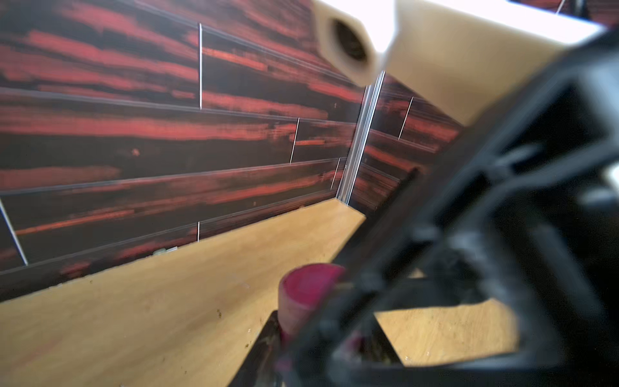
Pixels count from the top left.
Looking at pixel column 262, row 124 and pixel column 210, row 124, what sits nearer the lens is pixel column 210, row 124.
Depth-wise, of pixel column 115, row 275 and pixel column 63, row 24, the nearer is pixel column 63, row 24.
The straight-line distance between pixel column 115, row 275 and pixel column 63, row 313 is 6.9 cm.
